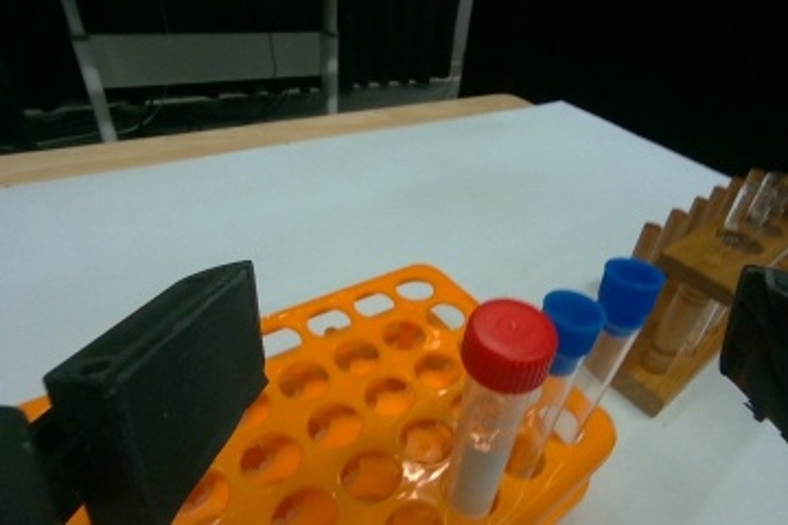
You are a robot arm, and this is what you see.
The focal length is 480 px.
the red cap seen at (508, 342) width across (centimeters): 1.9
3D distance between the red cap seen at (508, 342) and the wooden peg rack seen at (684, 246) (centimeters): 15.2
